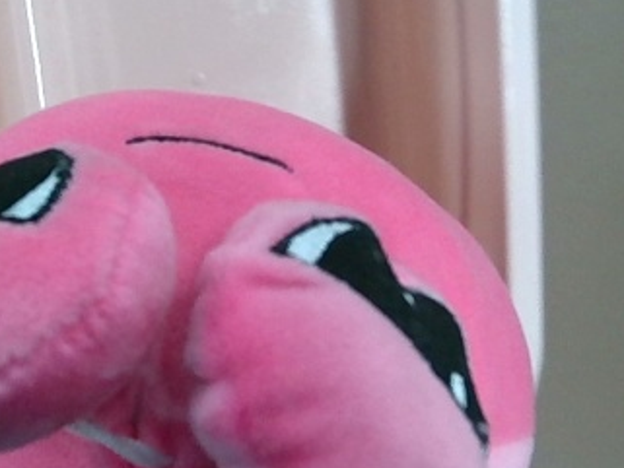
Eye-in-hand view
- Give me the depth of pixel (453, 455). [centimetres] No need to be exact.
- 10 cm
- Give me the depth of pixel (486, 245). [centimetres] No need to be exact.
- 29 cm
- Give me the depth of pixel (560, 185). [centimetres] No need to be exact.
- 43 cm
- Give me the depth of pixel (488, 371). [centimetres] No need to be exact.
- 16 cm
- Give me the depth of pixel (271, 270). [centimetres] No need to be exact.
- 11 cm
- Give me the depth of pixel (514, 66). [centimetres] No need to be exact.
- 26 cm
